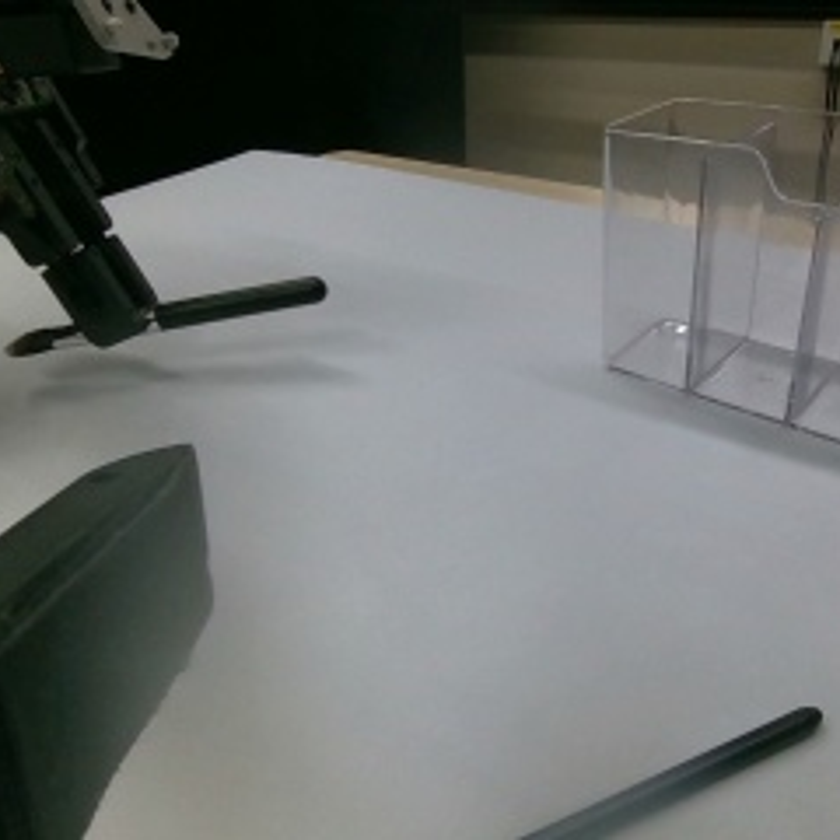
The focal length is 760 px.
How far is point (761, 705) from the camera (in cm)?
18.7
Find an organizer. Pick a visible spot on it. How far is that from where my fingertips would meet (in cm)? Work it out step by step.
Where the fingertips would meet: pixel (566, 462), depth ≈ 11.2 cm
Organizer: pixel (799, 218), depth ≈ 24.3 cm
Ahead = object depth - fingertip depth = 24.3 - 11.2 = 13.1 cm
Right of the fingertips ≈ 8.5 cm
Down from the fingertips ≈ -7.1 cm
Distance = √(ahead² + right² + down²) = √(13.1² + 8.5² + (-7.1)²) = 17.2 cm
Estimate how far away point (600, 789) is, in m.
0.17
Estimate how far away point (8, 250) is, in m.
0.50
